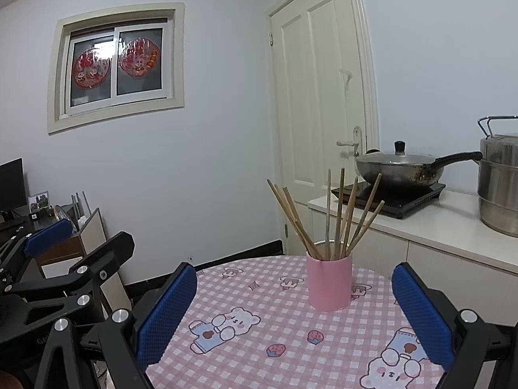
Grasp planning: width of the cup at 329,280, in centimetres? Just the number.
8.0
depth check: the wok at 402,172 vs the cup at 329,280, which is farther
wok
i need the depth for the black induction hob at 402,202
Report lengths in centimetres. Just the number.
63.5
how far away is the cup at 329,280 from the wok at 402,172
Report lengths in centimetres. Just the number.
42.9
